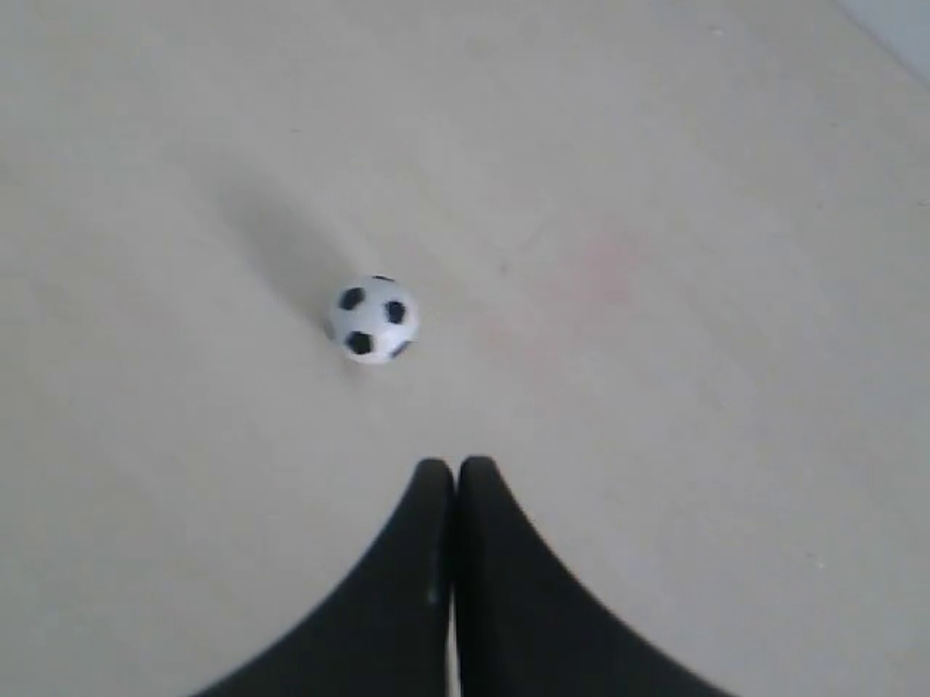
From the fingertips, how far forward (along the gripper axis) is the soccer ball? A rough figure will do. Don't use digits. -> one hundred fifty-two millimetres
How big is the sideways gap from the hand to the soccer ball, and which way? A rough figure will do. Don't use digits. -> thirty-two millimetres to the left
